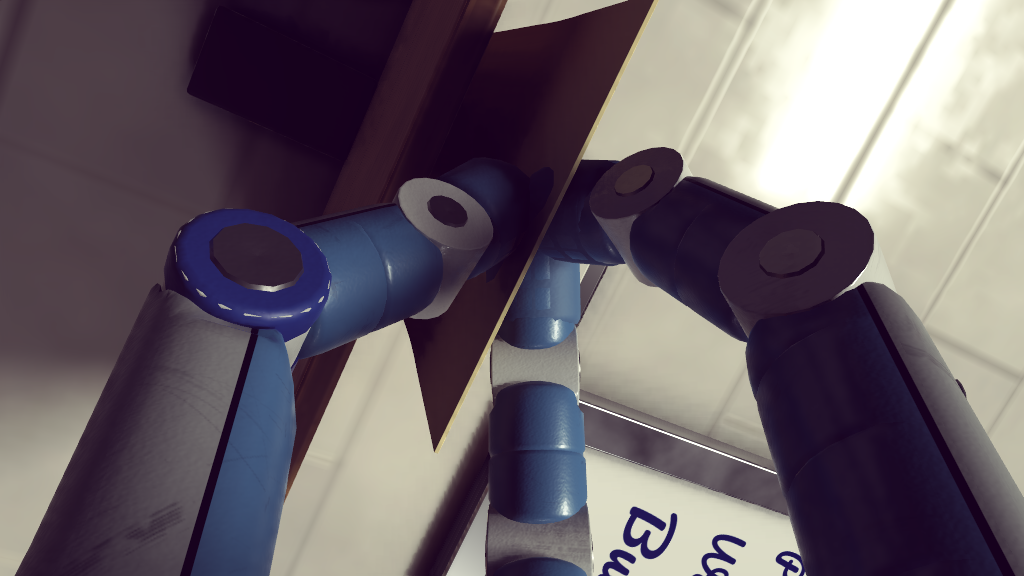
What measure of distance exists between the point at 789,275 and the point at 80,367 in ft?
1.149

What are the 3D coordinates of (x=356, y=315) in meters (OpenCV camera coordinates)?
(-0.020, 0.004, 0.091)

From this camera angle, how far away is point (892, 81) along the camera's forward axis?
389 mm

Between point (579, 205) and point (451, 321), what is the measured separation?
45 millimetres

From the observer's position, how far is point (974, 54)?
39.5cm

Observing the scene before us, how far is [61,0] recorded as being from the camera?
29.2cm

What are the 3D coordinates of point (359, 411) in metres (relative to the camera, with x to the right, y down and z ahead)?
(-0.081, 0.065, 0.373)

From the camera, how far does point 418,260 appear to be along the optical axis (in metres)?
0.099

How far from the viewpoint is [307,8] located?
1.028 ft

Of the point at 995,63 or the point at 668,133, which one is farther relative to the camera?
the point at 995,63

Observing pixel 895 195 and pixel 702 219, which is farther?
pixel 895 195

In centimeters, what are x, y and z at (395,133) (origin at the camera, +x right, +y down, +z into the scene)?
(-2.7, -3.6, 16.3)

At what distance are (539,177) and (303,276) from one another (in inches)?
2.16

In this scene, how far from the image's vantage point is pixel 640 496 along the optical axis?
0.417m

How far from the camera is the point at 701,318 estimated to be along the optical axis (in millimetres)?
404

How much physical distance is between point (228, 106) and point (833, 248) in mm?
287

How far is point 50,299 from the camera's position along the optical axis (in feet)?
1.060

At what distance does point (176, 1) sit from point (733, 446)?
1.244 feet

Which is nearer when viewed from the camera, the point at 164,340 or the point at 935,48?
the point at 164,340

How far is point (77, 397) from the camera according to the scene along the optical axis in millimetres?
338

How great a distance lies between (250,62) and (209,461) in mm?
279

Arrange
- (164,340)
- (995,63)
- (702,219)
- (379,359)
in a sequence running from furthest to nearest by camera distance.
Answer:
(995,63), (379,359), (702,219), (164,340)

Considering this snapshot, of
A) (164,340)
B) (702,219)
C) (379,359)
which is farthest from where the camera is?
(379,359)
